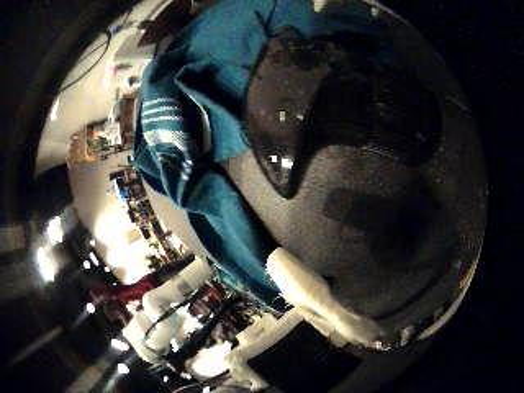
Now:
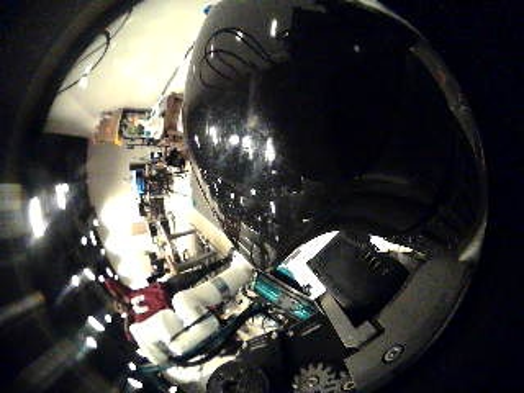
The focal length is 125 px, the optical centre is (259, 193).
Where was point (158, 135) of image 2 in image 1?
[118, 140]
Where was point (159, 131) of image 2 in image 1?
[118, 136]
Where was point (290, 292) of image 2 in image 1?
hidden
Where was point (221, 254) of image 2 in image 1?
hidden
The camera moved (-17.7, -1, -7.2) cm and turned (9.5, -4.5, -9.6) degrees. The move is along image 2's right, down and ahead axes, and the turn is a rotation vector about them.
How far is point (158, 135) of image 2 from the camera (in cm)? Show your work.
Same point in image 1: (118, 140)
Lens distortion: too large to triangulate
Estimated depth ≈ 87.1 cm
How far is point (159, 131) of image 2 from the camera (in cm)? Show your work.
Same point in image 1: (118, 136)
Lens distortion: too large to triangulate
Estimated depth ≈ 85.7 cm
